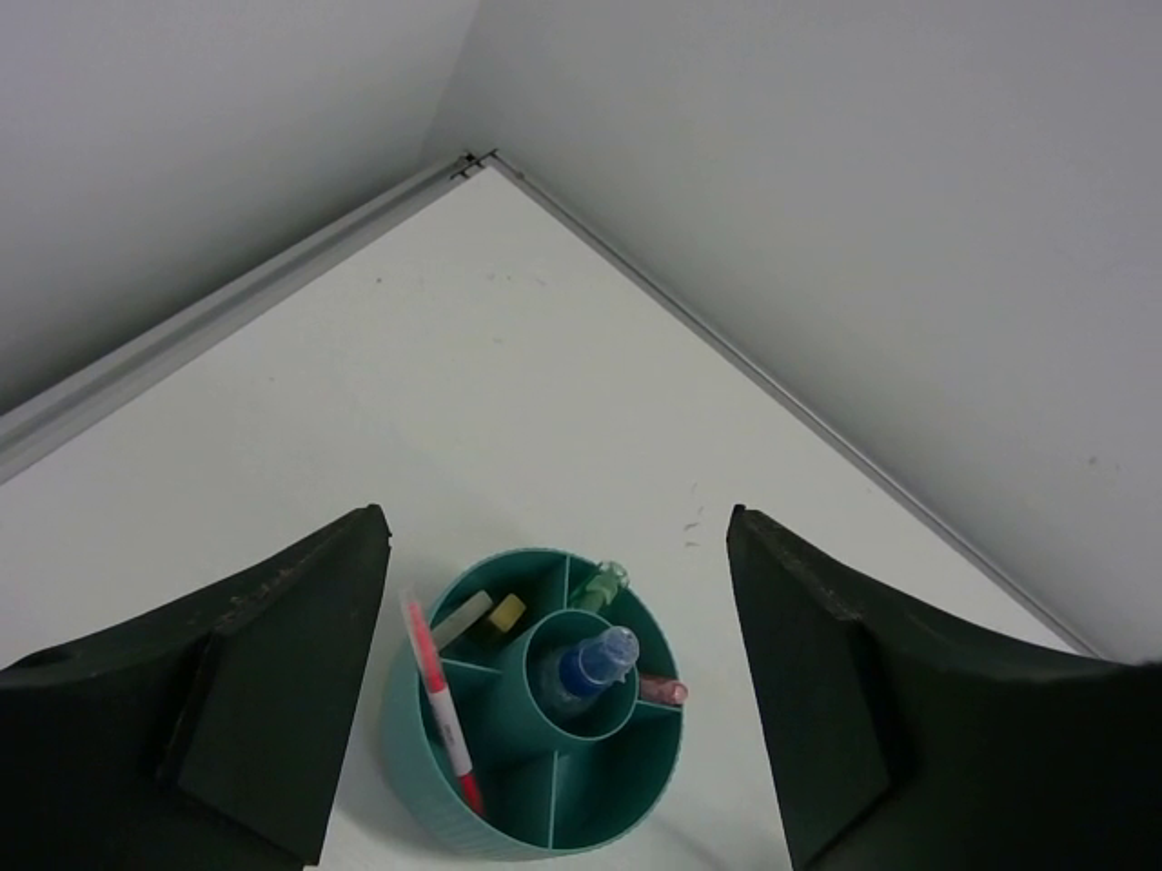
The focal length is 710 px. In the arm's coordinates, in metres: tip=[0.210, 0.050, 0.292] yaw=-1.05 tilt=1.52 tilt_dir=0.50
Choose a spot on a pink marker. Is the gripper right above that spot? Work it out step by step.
Pink marker: at (413, 616)
Spot straight below the gripper: (287, 784)
Offset right in the image ≈ 0.022 m
Offset up in the image ≈ 0.052 m
Image right, in the arm's axes = (cos(yaw), sin(yaw)) = (cos(-1.05), sin(-1.05)) = (0.498, -0.867)
Image up, in the arm's axes = (-sin(yaw), cos(yaw)) = (0.867, 0.498)
Move = offset right × image right + offset up × image up = 0.022 × (0.498, -0.867) + 0.052 × (0.867, 0.498) = (0.056, 0.007) m
Goal = tip + move = (0.210, 0.050) + (0.056, 0.007) = (0.266, 0.057) m
Distance to move = √(0.056² + 0.007²) = 0.056 m
Lined up (within 0.02 m)? 0.056 ≥ 0.02, so no
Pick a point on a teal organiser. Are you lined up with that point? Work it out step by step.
Teal organiser: at (614, 763)
Spot straight below the gripper: (287, 784)
Offset right in the image ≈ 0.164 m
Offset up in the image ≈ 0.017 m
Image right, in the arm's axes = (cos(yaw), sin(yaw)) = (cos(-1.05), sin(-1.05)) = (0.498, -0.867)
Image up, in the arm's axes = (-sin(yaw), cos(yaw)) = (0.867, 0.498)
Move = offset right × image right + offset up × image up = 0.164 × (0.498, -0.867) + 0.017 × (0.867, 0.498) = (0.096, -0.134) m
Goal = tip + move = (0.210, 0.050) + (0.096, -0.134) = (0.306, -0.084) m
Distance to move = √(0.096² + (-0.134)²) = 0.165 m
Lined up (within 0.02 m)? 0.165 ≥ 0.02, so no
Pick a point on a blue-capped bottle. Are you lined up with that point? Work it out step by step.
Blue-capped bottle: at (578, 672)
Spot straight below the gripper: (287, 784)
Offset right in the image ≈ 0.096 m
Offset up in the image ≈ 0.033 m
Image right, in the arm's axes = (cos(yaw), sin(yaw)) = (cos(-1.05), sin(-1.05)) = (0.498, -0.867)
Image up, in the arm's axes = (-sin(yaw), cos(yaw)) = (0.867, 0.498)
Move = offset right × image right + offset up × image up = 0.096 × (0.498, -0.867) + 0.033 × (0.867, 0.498) = (0.076, -0.067) m
Goal = tip + move = (0.210, 0.050) + (0.076, -0.067) = (0.286, -0.017) m
Distance to move = √(0.076² + (-0.067)²) = 0.101 m
Lined up (within 0.02 m)? 0.101 ≥ 0.02, so no
